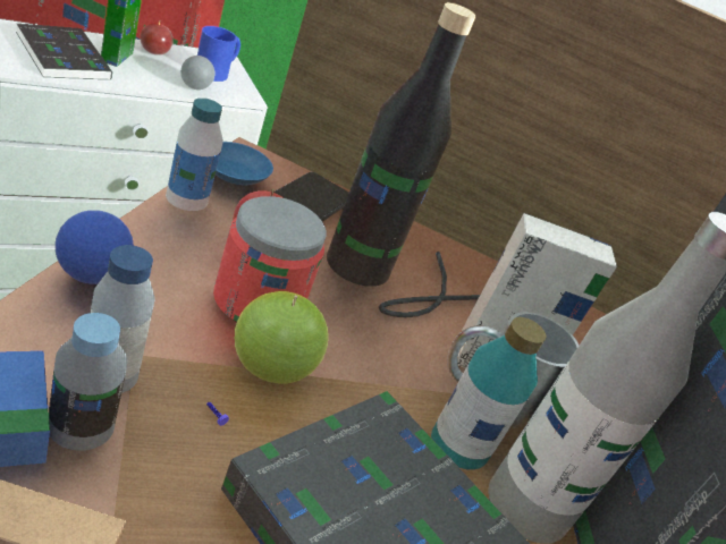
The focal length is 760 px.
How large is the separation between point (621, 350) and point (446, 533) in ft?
0.604

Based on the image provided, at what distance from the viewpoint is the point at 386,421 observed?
0.627 metres

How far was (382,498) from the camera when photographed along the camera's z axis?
56.3 cm

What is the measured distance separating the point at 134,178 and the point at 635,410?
4.008ft

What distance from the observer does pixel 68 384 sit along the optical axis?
0.519m

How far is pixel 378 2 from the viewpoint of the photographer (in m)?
1.014

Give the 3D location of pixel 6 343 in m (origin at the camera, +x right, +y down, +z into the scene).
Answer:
(-0.286, 0.058, 0.612)

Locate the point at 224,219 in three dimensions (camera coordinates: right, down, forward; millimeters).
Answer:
(-154, -59, 845)

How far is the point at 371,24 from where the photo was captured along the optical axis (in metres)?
1.030

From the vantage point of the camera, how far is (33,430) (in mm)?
515

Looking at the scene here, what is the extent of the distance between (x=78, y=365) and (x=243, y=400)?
164mm

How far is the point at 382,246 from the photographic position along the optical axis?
31.51 inches

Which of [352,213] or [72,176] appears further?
[72,176]

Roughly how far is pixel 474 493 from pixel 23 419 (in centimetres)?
33.6

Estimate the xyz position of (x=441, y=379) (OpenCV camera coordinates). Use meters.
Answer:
(0.078, 0.106, 0.749)

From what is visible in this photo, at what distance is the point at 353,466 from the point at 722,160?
2.201 ft

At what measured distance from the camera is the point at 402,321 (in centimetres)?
80.2

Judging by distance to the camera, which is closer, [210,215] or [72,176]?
[210,215]

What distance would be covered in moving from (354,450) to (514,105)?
599 mm

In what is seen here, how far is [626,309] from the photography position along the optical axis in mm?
533
